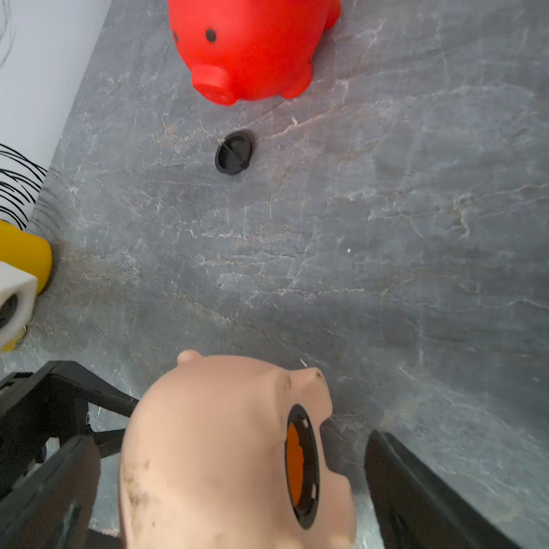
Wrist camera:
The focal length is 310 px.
**my fingertips and the red piggy bank seen at (244, 42), less than 14 inches apart?
[A] Yes
[B] No**
A

